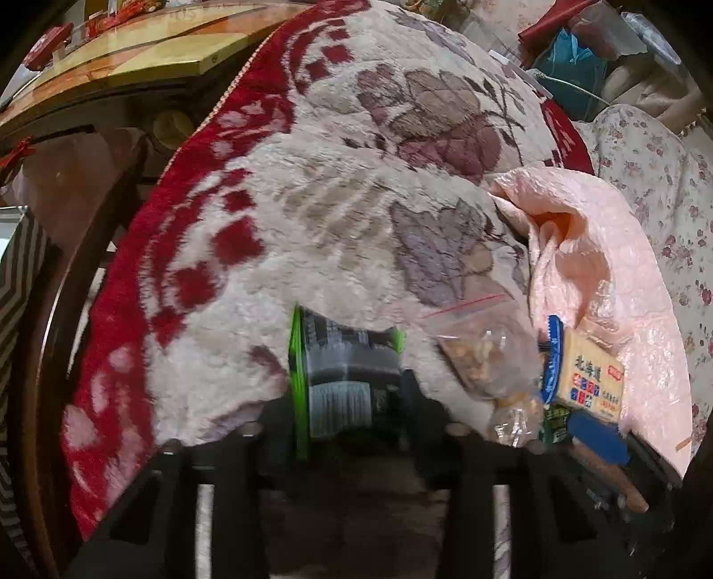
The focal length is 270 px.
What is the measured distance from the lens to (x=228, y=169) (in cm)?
15.5

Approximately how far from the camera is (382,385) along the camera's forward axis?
102mm

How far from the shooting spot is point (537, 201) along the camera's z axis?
206mm

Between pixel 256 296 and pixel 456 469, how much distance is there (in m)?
0.112

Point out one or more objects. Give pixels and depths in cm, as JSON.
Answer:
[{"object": "green-edged grey snack packet", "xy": [339, 374], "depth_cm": 9.8}, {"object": "floral blanket", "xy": [312, 214], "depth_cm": 15.6}]

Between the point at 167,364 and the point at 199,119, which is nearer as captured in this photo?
the point at 167,364

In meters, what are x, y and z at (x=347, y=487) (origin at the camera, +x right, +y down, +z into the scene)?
(-0.002, 0.082, 0.106)

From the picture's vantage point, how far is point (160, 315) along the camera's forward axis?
0.369ft

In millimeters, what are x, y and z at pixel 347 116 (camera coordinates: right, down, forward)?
(-5, -185, 217)

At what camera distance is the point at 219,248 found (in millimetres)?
131

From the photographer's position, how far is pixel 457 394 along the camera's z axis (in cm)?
14.5

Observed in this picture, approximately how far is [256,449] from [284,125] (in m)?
0.243

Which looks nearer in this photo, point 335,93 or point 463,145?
point 335,93

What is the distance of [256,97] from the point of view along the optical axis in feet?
0.641

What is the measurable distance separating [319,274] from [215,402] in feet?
0.271

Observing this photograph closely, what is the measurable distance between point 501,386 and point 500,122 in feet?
0.914

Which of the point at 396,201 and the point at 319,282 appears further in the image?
the point at 396,201

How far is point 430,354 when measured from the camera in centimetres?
14.8
